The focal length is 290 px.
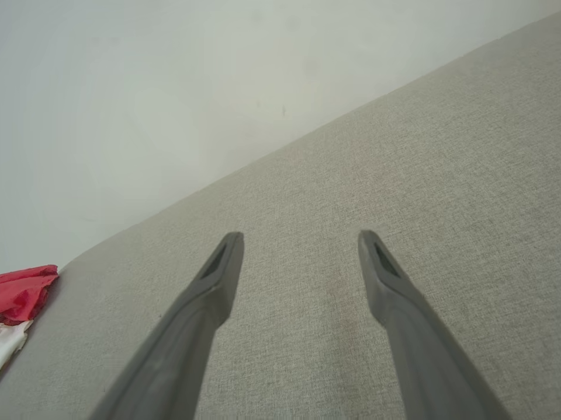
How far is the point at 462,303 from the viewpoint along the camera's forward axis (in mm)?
142

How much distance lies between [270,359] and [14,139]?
74.3 cm

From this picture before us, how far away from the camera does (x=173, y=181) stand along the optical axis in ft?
2.152

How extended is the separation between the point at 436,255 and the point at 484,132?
4.72 inches

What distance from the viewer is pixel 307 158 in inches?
13.07

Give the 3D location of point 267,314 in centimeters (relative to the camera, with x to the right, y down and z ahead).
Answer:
(-0.9, 7.5, 20.7)

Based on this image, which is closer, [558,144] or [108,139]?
[558,144]

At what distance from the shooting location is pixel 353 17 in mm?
432

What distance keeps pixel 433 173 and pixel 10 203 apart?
938mm

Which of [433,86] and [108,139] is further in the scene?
[108,139]

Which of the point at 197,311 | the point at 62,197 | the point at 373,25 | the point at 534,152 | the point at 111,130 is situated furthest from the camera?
the point at 62,197

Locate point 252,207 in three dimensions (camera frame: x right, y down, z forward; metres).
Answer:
(-0.030, -0.003, 0.319)

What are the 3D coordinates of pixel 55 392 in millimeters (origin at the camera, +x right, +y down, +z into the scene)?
(-222, 181, 293)

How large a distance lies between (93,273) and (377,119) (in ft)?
1.487

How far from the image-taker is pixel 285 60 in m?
0.483

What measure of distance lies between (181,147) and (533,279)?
0.596m

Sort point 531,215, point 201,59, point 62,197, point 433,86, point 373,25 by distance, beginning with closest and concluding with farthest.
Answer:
point 531,215 < point 433,86 < point 373,25 < point 201,59 < point 62,197

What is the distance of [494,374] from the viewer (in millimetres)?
118

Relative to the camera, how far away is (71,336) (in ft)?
1.138

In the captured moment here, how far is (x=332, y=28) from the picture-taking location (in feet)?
1.462

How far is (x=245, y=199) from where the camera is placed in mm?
342

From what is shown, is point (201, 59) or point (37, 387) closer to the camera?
point (37, 387)

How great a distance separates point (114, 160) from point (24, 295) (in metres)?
0.299
